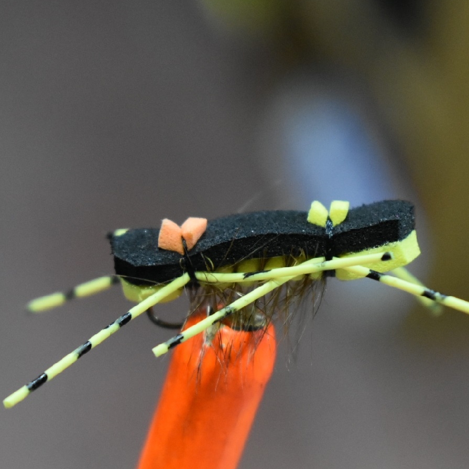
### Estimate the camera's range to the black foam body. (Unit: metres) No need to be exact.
It's 0.06m away.

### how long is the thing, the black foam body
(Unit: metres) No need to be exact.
Around 0.02m long.

